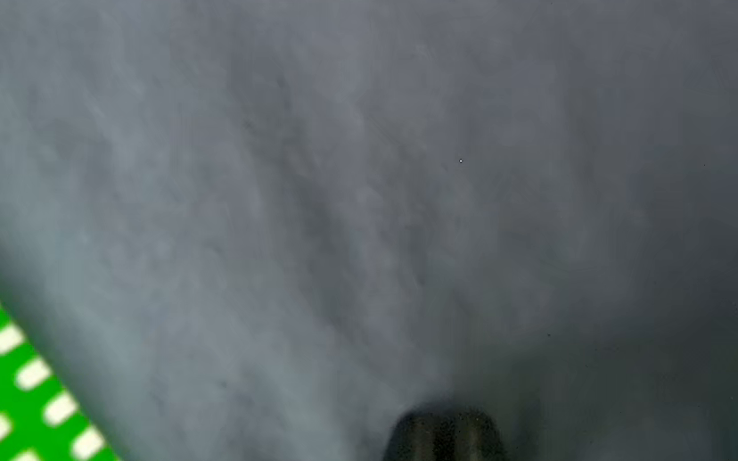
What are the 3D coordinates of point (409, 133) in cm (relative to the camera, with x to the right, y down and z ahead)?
(0.7, -1.5, 9.3)

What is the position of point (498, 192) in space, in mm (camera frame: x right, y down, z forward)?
(20, -6, 91)

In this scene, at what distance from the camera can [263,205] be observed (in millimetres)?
101

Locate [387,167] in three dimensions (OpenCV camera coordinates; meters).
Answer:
(0.003, -0.010, 0.095)

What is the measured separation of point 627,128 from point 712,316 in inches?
1.12

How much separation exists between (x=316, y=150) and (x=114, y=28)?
4.0cm

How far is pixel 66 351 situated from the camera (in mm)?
118

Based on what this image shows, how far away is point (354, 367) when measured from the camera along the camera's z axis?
0.102m

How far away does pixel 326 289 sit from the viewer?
3.97 inches

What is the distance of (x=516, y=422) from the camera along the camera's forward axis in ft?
0.318

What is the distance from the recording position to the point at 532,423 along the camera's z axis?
0.096m

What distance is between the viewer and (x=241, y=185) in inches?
3.99

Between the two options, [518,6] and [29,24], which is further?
[29,24]

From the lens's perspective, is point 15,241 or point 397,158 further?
point 15,241

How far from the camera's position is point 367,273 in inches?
3.89

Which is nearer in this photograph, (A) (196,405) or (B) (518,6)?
(B) (518,6)

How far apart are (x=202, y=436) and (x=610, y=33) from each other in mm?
90

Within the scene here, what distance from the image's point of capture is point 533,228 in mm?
91

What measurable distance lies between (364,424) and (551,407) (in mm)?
30

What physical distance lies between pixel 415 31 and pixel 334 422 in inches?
2.35

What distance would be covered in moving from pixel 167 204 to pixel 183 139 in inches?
0.41
